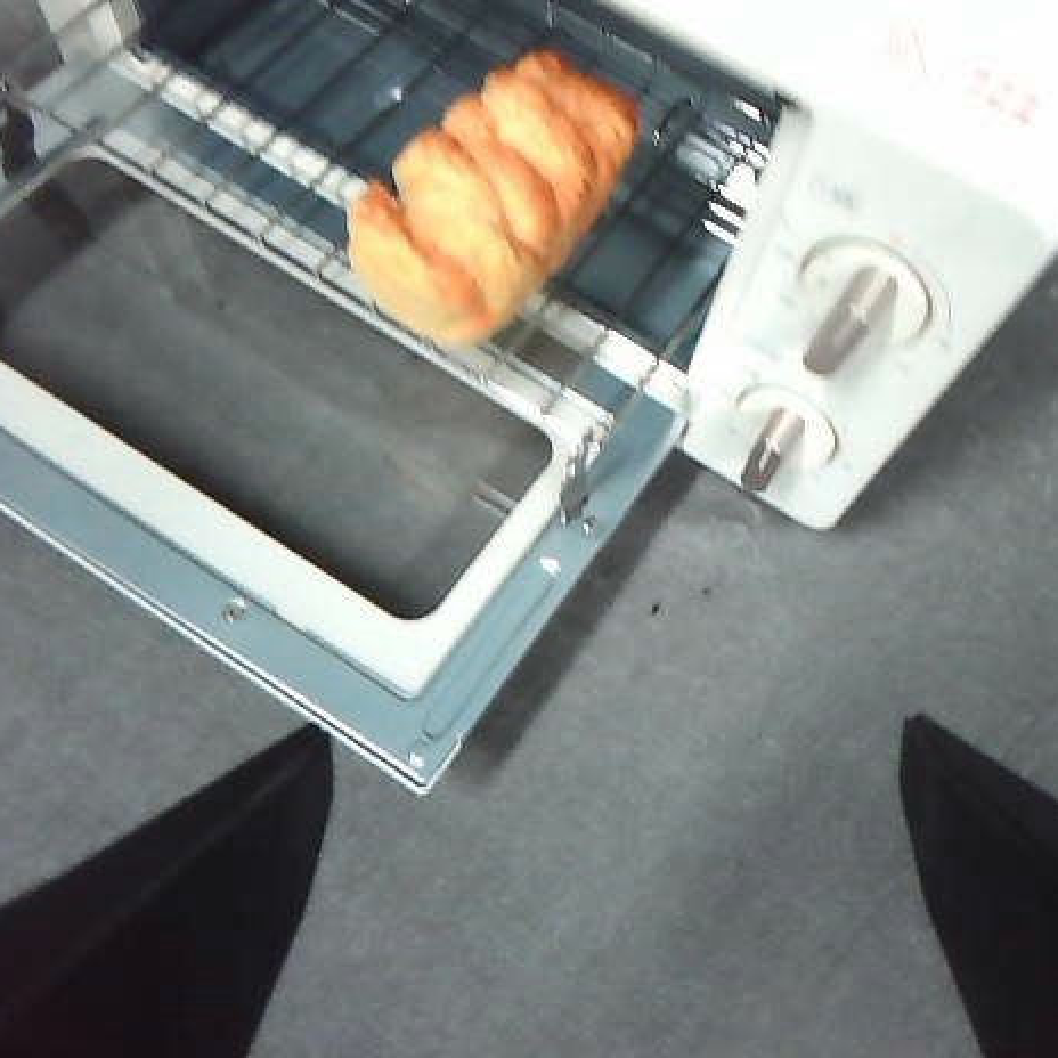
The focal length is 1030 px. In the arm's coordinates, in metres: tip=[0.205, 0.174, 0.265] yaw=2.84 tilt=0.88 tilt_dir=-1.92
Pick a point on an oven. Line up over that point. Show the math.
Oven: pixel (940, 76)
Going straight down, the gripper lands at: (560, 958)
Gap right in the picture ≈ 0.075 m
Gap up in the picture ≈ 0.168 m
Picture right, in the arm's axes = (cos(yaw), sin(yaw)) = (cos(2.84), sin(2.84)) = (-0.955, 0.297)
Picture up, in the arm's axes = (-sin(yaw), cos(yaw)) = (-0.297, -0.955)
Move = gap right × picture right + gap up × picture up = 0.075 × (-0.955, 0.297) + 0.168 × (-0.297, -0.955) = (-0.122, -0.138) m
New position = tip + move = (0.205, 0.174) + (-0.122, -0.138) = (0.083, 0.036) m
Length of the move = √((-0.122)² + (-0.138)²) = 0.184 m
Lined up before the move (within 0.02 m)? 0.184 ≥ 0.02, so no
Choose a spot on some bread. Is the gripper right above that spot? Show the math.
Bread: pixel (493, 181)
Going straight down, the gripper lands at: (560, 958)
Gap right in the picture ≈ -0.033 m
Gap up in the picture ≈ 0.206 m
Picture right, in the arm's axes = (cos(yaw), sin(yaw)) = (cos(2.84), sin(2.84)) = (-0.955, 0.297)
Picture up, in the arm's axes = (-sin(yaw), cos(yaw)) = (-0.297, -0.955)
Move = gap right × picture right + gap up × picture up = -0.033 × (-0.955, 0.297) + 0.206 × (-0.297, -0.955) = (-0.030, -0.207) m
New position = tip + move = (0.205, 0.174) + (-0.030, -0.207) = (0.175, -0.033) m
Length of the move = √((-0.030)² + (-0.207)²) = 0.209 m
Lined up (within 0.02 m)? 0.209 ≥ 0.02, so no
